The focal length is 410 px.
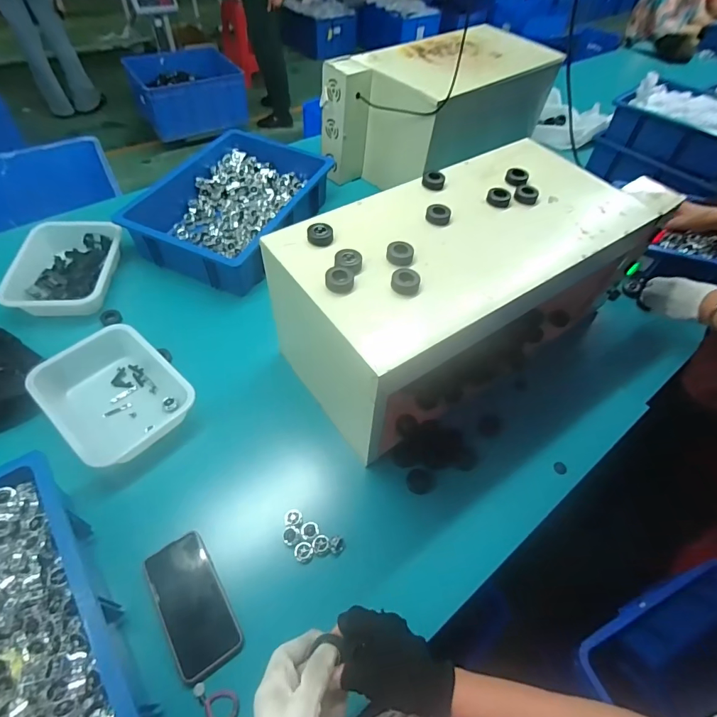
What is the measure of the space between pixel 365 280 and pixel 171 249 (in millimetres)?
555

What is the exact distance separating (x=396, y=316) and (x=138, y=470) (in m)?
0.522

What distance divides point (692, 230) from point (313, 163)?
109.5cm

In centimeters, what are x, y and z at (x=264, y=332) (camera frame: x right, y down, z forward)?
(-19.3, -5.3, 83.9)

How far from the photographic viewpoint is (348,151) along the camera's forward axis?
118.6 cm

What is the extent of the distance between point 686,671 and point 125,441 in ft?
4.214

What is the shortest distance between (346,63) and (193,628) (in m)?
1.299

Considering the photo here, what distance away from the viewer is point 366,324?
0.523 m

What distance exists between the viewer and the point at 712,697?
0.910 metres

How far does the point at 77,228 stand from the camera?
0.955m

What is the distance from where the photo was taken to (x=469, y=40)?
4.631 ft

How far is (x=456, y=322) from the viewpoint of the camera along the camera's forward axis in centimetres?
52.9

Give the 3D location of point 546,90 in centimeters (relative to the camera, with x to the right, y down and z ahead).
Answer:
(65.6, -93.6, 142.6)

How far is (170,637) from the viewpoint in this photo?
0.527m

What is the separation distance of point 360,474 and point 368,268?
1.213 feet

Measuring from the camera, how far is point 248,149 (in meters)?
1.178

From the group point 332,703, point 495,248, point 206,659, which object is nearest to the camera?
point 332,703

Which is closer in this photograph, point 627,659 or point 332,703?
point 332,703

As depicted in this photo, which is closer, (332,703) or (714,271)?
(332,703)

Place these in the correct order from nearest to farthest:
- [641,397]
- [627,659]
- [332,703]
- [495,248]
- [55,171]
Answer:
1. [332,703]
2. [495,248]
3. [641,397]
4. [627,659]
5. [55,171]

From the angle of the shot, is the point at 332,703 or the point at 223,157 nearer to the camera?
the point at 332,703

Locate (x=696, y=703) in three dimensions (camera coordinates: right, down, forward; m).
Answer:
(0.743, 0.759, 0.897)

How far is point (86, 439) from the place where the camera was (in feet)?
2.153
